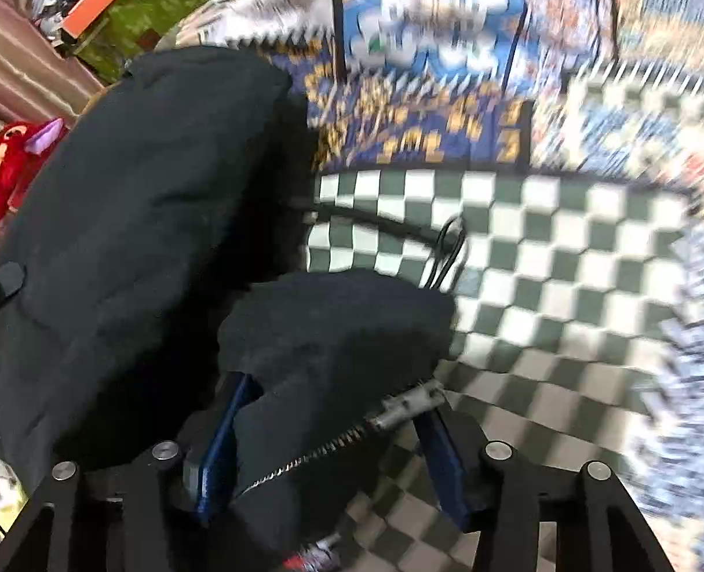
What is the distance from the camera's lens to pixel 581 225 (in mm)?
113

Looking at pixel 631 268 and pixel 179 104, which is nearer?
pixel 631 268

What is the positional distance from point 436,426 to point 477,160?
115 mm

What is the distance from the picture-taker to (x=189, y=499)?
2.42 inches

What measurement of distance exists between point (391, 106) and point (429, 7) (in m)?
0.08

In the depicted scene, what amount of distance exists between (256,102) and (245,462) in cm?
15.8

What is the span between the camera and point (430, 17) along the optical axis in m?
0.18

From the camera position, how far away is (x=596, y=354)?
0.10 metres

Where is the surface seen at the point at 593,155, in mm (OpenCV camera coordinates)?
(103, -55, 118)

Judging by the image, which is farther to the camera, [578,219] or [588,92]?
[588,92]

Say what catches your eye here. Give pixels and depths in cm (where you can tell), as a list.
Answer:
- red plush toy [8,171]
- jacket [135,212]: 12.2 cm

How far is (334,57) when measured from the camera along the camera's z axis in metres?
0.23

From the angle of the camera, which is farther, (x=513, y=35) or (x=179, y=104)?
(x=513, y=35)

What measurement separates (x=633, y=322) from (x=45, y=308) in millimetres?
230

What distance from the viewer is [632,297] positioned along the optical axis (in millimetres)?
97

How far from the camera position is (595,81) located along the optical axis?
0.17 meters

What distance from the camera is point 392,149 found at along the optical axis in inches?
6.96

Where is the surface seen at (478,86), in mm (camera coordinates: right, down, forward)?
(86, -131, 199)
